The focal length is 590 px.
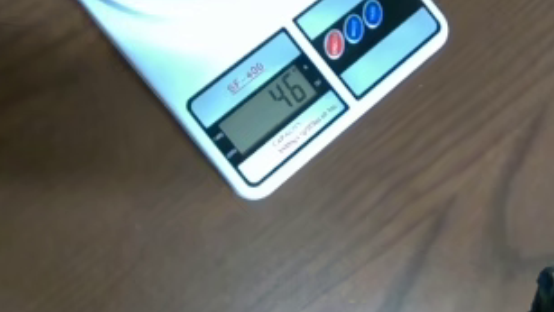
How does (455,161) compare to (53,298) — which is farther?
(455,161)

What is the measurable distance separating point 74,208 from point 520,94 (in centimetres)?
25.2

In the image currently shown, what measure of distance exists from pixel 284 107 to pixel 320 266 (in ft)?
0.271

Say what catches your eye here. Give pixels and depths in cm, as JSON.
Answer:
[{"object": "scale", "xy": [269, 36], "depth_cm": 30.2}]

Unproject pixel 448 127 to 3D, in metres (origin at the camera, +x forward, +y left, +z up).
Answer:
(0.327, -0.094, 0.016)

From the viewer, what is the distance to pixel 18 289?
279mm

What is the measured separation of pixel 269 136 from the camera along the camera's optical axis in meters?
0.298

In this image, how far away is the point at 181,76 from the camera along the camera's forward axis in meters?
0.291

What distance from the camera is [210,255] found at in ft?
0.971

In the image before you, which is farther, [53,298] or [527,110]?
[527,110]

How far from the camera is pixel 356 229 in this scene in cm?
30.9

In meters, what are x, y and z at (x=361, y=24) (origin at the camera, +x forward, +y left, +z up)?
(0.315, -0.045, 0.072)

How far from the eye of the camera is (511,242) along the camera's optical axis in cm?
32.0

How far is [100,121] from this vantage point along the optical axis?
0.984ft

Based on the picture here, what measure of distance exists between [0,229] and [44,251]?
2.4 cm

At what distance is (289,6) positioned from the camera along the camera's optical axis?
0.306m

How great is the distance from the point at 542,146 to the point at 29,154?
276mm

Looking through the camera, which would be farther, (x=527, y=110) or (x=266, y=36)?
(x=527, y=110)
